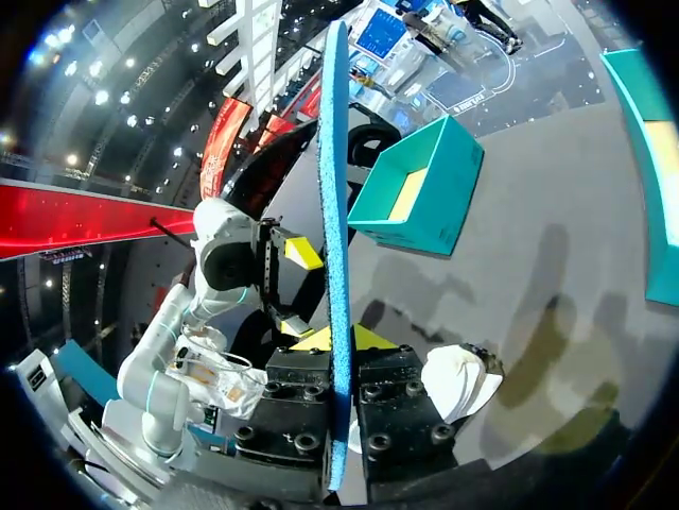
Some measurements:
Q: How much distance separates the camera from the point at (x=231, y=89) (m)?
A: 5.228
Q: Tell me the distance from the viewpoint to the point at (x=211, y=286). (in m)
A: 0.253
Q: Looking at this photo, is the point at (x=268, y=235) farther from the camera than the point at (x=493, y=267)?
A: no
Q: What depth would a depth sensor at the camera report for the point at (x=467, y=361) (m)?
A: 0.218
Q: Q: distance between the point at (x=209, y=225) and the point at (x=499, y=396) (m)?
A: 0.530
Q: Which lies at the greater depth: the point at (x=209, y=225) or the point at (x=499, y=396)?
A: point at (x=209, y=225)
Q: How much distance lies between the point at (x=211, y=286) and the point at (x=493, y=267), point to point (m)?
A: 0.438
